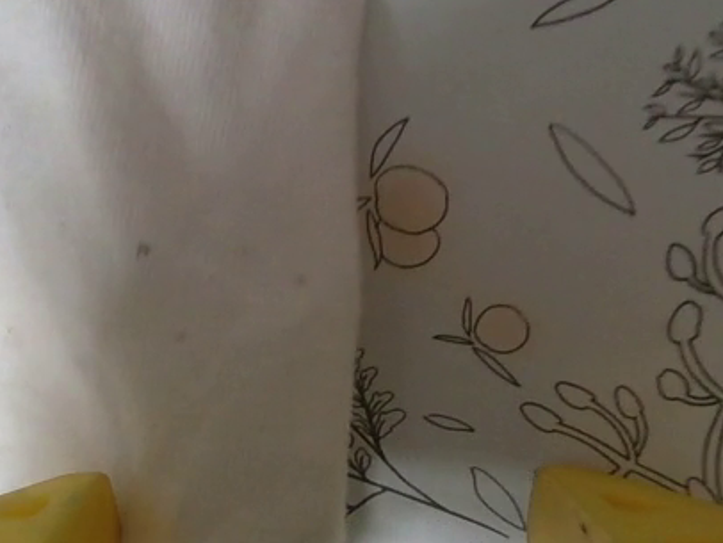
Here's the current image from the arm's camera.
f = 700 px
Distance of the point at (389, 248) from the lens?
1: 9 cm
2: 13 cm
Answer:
1
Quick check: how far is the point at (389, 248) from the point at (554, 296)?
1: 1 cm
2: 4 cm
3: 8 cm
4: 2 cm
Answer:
4
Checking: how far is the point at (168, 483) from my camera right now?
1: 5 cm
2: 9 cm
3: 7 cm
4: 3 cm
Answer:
2
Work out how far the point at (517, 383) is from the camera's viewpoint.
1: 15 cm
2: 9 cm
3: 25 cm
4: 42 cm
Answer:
2
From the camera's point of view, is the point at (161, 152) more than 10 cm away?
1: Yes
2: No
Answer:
2
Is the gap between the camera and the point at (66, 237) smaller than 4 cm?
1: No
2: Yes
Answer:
1
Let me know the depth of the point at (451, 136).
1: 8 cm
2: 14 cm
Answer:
1
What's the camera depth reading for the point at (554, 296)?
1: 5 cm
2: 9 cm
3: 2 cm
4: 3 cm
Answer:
2
